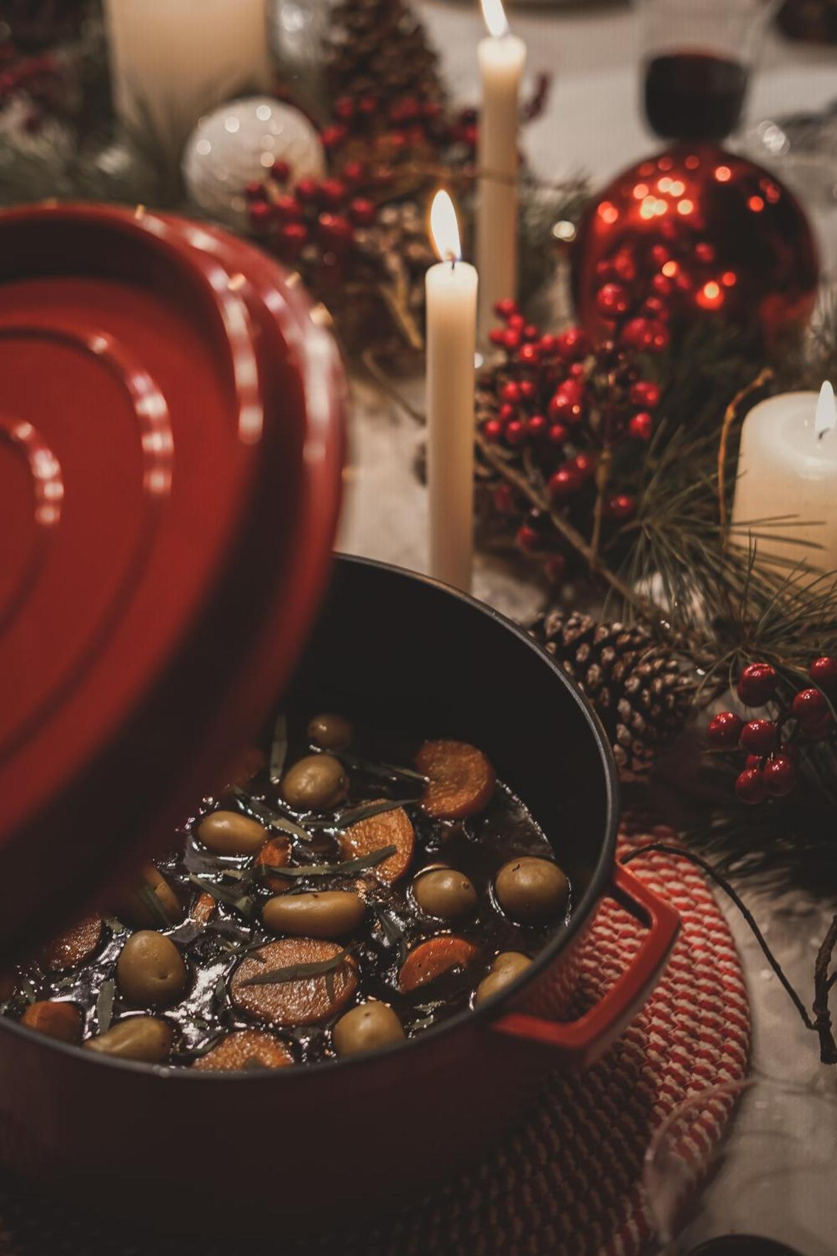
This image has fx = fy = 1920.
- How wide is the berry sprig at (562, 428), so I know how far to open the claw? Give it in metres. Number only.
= 0.078
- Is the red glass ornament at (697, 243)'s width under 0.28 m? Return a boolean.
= True
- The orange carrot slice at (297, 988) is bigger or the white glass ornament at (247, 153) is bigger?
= white glass ornament
